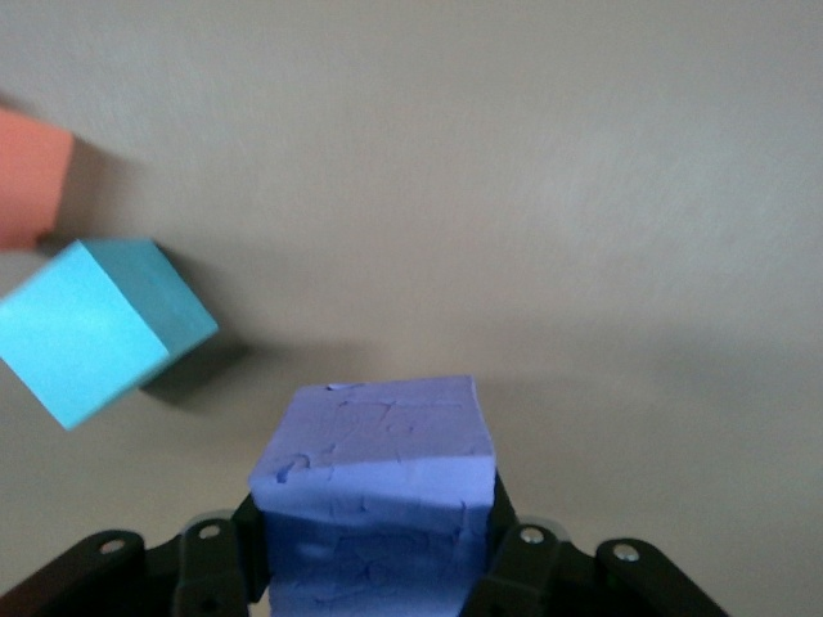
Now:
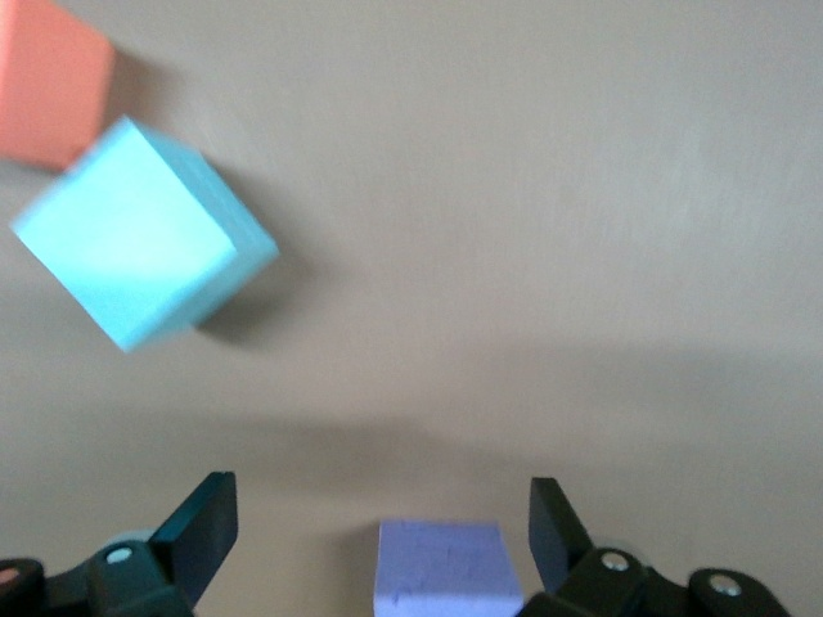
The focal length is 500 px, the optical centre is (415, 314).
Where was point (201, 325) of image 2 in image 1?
[147, 387]
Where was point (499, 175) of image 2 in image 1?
[417, 277]
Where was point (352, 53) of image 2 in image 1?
[291, 160]
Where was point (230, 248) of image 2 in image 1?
[163, 352]
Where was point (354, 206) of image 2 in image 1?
[287, 294]
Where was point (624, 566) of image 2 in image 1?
on the gripper
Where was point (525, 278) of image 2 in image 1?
[435, 366]
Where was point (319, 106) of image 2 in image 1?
[259, 205]
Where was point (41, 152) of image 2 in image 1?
[3, 244]
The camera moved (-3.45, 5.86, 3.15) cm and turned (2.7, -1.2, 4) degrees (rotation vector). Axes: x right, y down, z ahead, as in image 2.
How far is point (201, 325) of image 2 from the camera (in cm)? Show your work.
Match in image 1: (147, 387)
Lens distortion: small
Corrected for the turn = (147, 387) rotated by (-2.7, 1.2, -4) degrees = (165, 428)
Disparity in y = 428 - 325 = 103 px
Pixels from centre = 428 - 314 = 114 px
Depth = (focal length * move down - pixels from centre * move ahead) / disparity = (500 * 5.86 - 114 * 3.15) / 103 = (2930 - 359.1) / 103 = 2570.9 / 103 = 25.0 cm
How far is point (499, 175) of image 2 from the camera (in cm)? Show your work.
Match in image 1: (417, 277)
Lens distortion: small
Corrected for the turn = (417, 277) rotated by (-2.7, 1.2, -4) degrees = (426, 300)
Disparity in y = 300 - 175 = 125 px
Pixels from centre = 300 - 314 = -14 px
Depth = (focal length * move down - pixels from centre * move ahead) / disparity = (500 * 5.86 - (-14) * 3.15) / 125 = (2930 - (-44.1)) / 125 = 2974.1 / 125 = 23.8 cm
